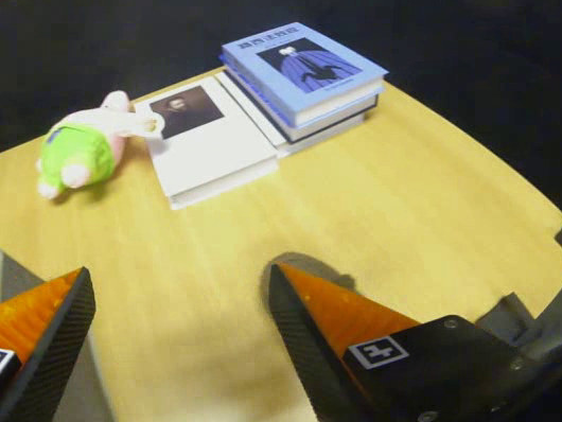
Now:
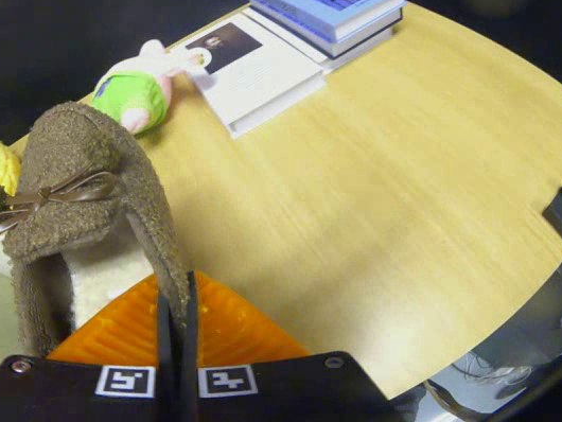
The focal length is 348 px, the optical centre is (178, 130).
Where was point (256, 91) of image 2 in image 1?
[204, 167]
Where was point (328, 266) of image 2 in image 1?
[231, 355]
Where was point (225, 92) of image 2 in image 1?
[172, 162]
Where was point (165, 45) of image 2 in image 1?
[130, 98]
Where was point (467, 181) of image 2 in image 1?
[401, 289]
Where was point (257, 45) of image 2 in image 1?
[219, 115]
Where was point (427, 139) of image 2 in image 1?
[370, 239]
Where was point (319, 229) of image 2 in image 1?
[231, 317]
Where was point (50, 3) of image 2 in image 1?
[30, 34]
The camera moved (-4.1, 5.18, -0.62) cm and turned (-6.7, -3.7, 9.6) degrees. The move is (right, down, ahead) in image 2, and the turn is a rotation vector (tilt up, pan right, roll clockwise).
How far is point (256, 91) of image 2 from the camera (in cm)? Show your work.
Same point in image 1: (204, 167)
Lens distortion: too large to triangulate
Estimated depth ≈ 47.9 cm
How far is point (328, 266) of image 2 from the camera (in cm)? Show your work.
Same point in image 1: (231, 355)
Lens distortion: too large to triangulate
Estimated depth ≈ 30.3 cm
